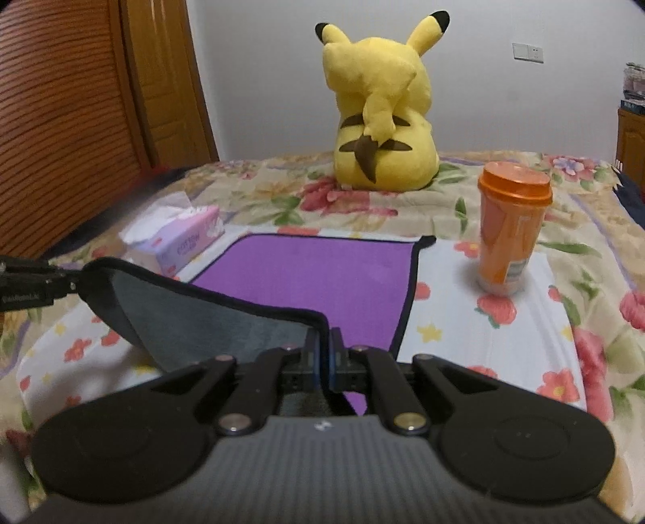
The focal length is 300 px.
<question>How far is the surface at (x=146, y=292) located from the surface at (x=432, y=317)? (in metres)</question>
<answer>About 0.258m.</answer>
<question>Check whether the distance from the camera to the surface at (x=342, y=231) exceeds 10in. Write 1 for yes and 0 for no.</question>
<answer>1</answer>
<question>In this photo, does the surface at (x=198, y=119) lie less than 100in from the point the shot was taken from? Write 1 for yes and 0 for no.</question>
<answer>1</answer>
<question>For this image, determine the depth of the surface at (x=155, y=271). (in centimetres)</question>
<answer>About 40.6cm.</answer>
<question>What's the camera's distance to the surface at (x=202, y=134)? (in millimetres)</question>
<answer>About 1728mm.</answer>
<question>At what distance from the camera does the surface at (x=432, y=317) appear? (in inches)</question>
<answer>About 11.2in.</answer>
